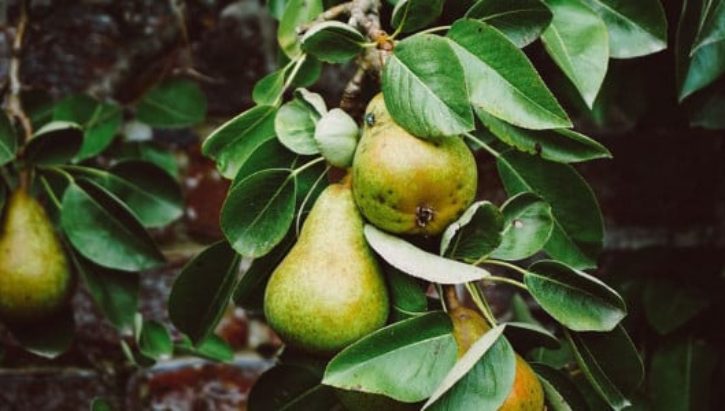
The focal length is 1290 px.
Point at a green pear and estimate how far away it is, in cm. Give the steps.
Position in the image: (328, 280)
Endpoints: (314, 352), (346, 180)
Span in the image = √((346 − 314)² + (352 − 180)²) = 175 px
Real span ≈ 8.7 cm
Distance from the camera = focal length × real span / span in the image = 1290 × 8.7 / 175 = 64.1 cm
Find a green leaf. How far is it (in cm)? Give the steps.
Position in the image: (546, 141)
Endpoints: (476, 114), (610, 156)
Span in the image = √((610 − 476)² + (156 − 114)²) = 140 px
Real span ≈ 7.4 cm
Distance from the camera = focal length × real span / span in the image = 1290 × 7.4 / 140 = 68.2 cm
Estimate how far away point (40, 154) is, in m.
0.846
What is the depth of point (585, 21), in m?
0.720
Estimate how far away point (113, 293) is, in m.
0.868
